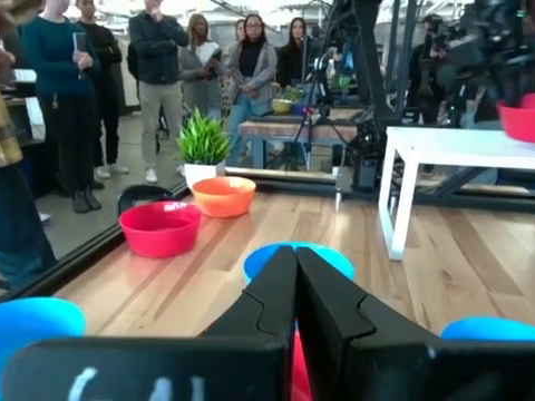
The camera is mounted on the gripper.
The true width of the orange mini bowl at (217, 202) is 11 centimeters.
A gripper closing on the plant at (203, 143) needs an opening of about 10 centimeters.
